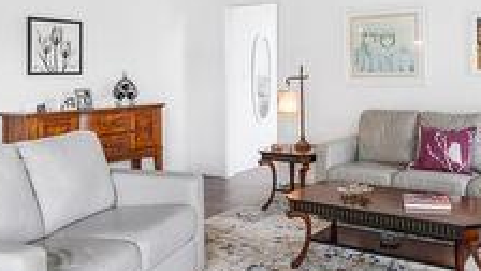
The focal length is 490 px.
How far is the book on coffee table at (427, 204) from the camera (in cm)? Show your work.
Endpoints: (402, 201), (452, 204)
True size ≈ 29.7 cm
Apparent size = √((452 − 402)² + (204 − 201)²) = 50 px
Distance = focal length × true size ÷ apparent size = 490 × 29.7 ÷ 50 = 291.1 cm
